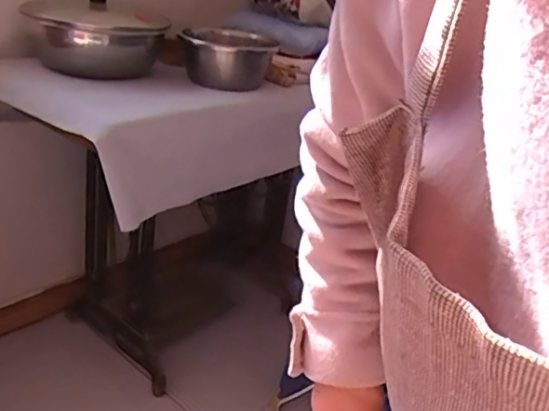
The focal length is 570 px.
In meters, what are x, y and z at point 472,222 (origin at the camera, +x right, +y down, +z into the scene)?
(0.072, 0.006, 0.208)

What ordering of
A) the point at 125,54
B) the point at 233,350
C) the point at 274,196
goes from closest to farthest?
1. the point at 125,54
2. the point at 233,350
3. the point at 274,196

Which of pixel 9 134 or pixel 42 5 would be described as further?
pixel 9 134

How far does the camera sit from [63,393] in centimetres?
142.3

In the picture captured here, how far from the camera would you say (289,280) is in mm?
1837

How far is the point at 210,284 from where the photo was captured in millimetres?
1777

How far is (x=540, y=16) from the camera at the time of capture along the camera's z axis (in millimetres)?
152

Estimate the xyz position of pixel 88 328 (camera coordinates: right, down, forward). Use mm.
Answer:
(-529, 352, 1618)

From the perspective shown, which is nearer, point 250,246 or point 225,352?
point 225,352

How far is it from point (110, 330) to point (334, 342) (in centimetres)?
133.5

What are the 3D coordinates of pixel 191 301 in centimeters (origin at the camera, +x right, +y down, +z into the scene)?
(-25.0, 28.9, 170.3)

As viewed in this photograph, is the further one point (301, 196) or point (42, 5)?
point (42, 5)

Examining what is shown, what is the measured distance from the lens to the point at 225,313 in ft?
5.66

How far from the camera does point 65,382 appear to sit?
145.3cm

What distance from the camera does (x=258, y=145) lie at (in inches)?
45.78

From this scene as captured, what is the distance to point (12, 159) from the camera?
147.9 cm

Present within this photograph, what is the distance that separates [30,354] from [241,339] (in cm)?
57.3

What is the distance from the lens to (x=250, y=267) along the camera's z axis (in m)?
1.82

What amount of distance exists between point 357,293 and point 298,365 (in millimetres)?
81

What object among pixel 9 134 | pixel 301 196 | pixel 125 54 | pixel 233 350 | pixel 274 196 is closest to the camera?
pixel 301 196

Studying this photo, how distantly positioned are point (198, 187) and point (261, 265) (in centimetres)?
77.9

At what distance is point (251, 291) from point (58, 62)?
0.92m

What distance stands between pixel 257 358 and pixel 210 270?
337 mm
